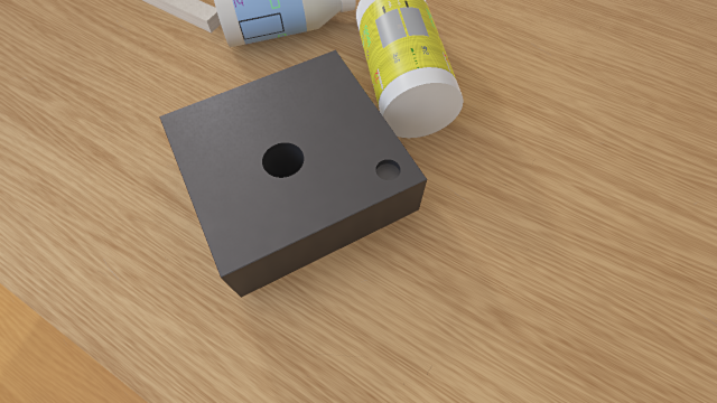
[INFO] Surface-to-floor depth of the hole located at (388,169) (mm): 5
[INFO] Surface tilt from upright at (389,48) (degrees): 54
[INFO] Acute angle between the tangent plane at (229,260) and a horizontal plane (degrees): 0
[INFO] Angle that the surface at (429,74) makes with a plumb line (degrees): 84
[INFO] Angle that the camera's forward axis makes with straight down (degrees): 28
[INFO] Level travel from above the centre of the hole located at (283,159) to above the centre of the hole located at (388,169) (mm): 72
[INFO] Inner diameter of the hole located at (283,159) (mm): 29
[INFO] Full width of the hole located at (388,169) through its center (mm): 17
